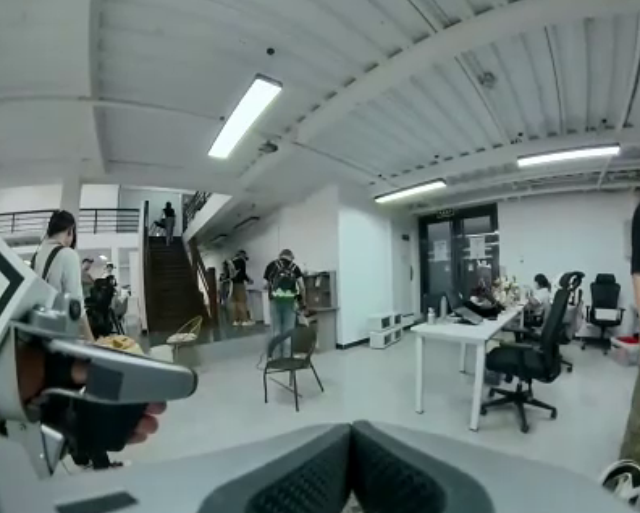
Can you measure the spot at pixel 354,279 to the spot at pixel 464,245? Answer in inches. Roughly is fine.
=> Approx. 102 inches
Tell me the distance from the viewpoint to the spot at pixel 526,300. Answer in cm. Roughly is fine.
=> Approx. 281 centimetres
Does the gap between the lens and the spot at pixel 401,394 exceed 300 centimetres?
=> No
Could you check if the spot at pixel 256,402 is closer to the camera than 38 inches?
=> No
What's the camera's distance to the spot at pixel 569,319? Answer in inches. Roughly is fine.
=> Approx. 82 inches
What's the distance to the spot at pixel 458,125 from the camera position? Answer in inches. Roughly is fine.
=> Approx. 97 inches
